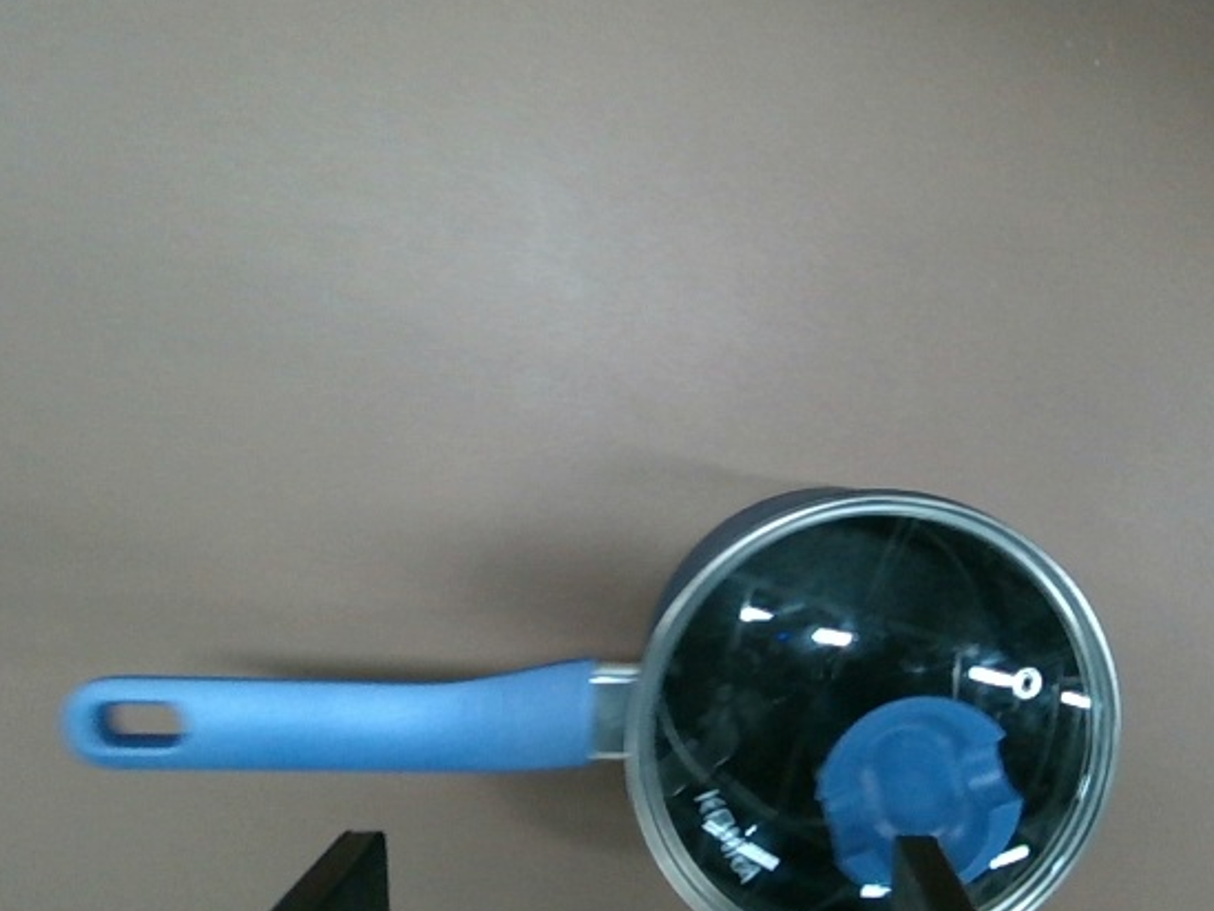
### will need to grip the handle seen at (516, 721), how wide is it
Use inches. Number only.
1.1

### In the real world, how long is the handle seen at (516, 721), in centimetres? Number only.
16.6

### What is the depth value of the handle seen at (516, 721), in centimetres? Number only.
28.7

